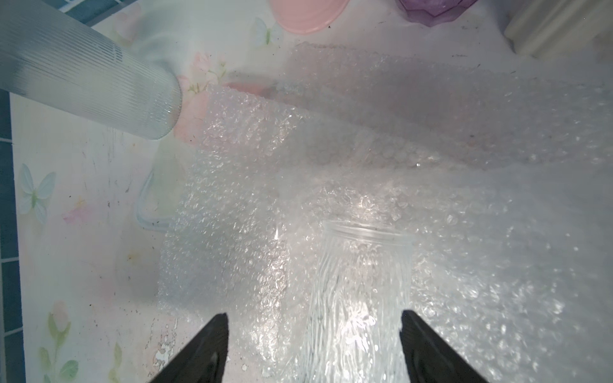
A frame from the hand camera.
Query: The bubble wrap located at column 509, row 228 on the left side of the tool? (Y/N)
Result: N.
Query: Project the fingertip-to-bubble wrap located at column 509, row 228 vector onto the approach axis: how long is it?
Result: Approximately 8.2 centimetres.
